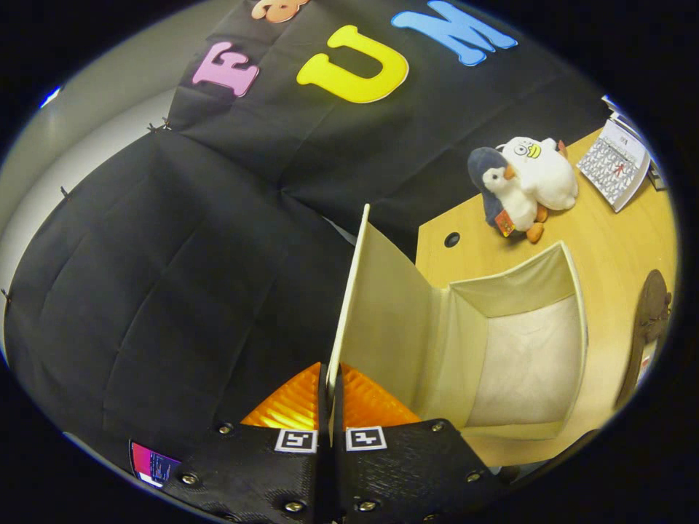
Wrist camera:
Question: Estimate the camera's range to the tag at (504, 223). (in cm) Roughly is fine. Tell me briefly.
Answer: It's 39 cm away.

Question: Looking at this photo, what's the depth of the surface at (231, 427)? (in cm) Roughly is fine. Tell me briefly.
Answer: 6 cm, roughly.

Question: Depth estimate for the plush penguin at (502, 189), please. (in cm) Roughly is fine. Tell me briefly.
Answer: That's 36 cm.

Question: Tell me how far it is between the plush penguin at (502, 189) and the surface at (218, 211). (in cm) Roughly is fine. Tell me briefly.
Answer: The distance is about 84 cm.

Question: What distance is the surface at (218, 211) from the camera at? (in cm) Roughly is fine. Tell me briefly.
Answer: I'd say 74 cm.

